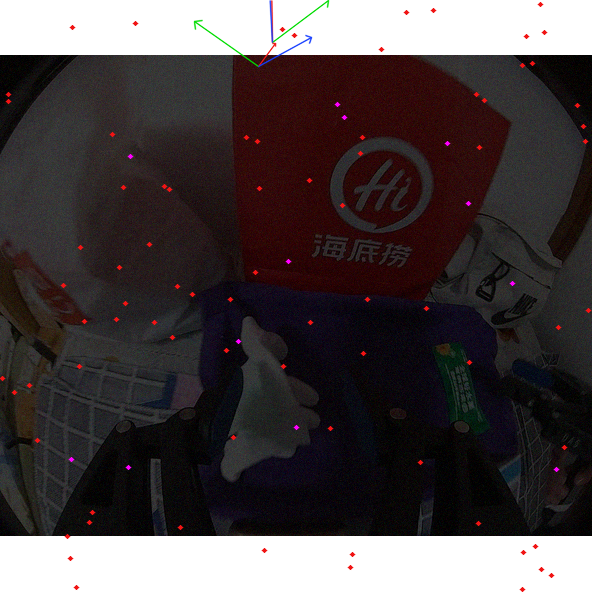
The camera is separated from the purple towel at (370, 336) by 24.5 cm.
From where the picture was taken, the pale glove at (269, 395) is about 14.0 cm away.
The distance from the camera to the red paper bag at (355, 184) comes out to 14.5 cm.
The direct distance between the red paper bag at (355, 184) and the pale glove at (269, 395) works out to 16.0 cm.
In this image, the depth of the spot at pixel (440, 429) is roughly 6.6 cm.
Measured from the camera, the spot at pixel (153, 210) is 12.9 cm away.
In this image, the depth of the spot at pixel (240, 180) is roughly 14.8 cm.
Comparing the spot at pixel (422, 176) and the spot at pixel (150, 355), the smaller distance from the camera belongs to the spot at pixel (422, 176).
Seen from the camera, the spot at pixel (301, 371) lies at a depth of 21.6 cm.
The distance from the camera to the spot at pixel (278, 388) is 14.1 cm.
